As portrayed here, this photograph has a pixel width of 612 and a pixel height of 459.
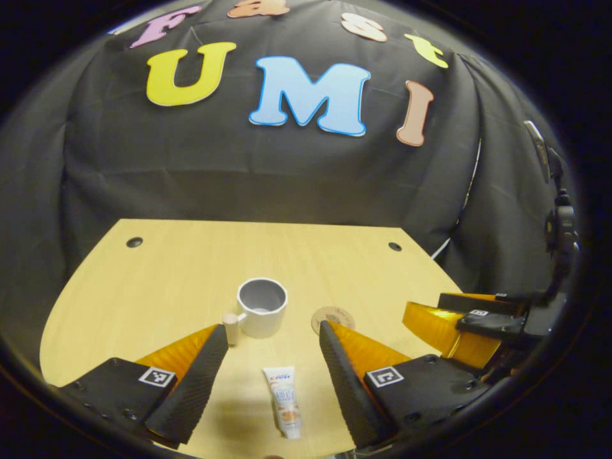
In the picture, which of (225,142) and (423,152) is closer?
(225,142)

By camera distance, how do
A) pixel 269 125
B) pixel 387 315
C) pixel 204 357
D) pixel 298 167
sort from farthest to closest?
1. pixel 298 167
2. pixel 269 125
3. pixel 387 315
4. pixel 204 357

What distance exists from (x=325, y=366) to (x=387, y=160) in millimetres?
764

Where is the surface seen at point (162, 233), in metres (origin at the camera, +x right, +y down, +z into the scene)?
(-0.474, 0.011, 0.560)

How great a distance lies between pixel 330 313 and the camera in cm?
39.2

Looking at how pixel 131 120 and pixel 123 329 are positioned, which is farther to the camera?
pixel 131 120

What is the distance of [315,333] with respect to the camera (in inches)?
13.48

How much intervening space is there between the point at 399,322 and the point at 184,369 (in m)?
0.459

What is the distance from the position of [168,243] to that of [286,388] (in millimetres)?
546

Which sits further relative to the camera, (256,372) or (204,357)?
(256,372)

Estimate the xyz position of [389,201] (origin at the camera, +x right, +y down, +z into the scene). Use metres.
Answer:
(0.353, -0.131, 0.802)

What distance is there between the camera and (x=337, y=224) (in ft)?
2.706

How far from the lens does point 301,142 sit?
2.110 ft

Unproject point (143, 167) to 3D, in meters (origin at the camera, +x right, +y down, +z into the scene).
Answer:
(-0.600, -0.278, 0.553)

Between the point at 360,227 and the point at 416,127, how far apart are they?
53.8cm

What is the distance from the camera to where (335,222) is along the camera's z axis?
32.21 inches

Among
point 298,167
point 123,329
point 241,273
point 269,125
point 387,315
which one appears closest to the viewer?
point 123,329

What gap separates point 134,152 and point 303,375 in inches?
36.31

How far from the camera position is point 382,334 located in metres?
0.356

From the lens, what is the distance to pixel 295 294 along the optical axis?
43.4 cm

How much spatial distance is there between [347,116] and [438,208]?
64.7cm

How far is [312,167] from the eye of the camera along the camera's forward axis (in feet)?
2.281

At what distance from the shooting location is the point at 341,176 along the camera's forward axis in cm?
72.5
